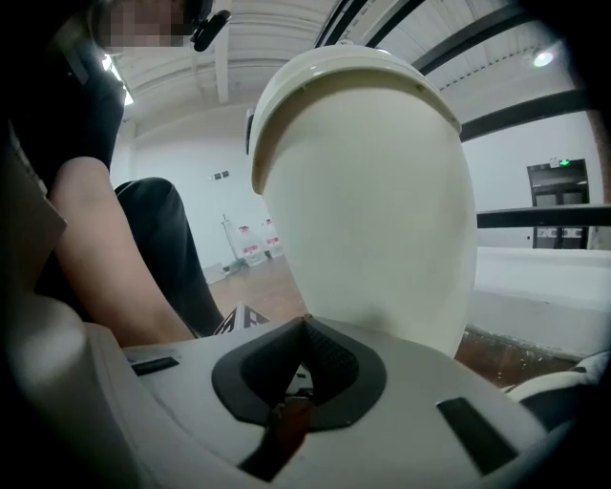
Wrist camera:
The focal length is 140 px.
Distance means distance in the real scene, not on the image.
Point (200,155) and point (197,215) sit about 1.08 metres from each other.
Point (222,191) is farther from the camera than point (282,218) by 1.96 metres.
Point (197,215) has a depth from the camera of 2.00 metres.
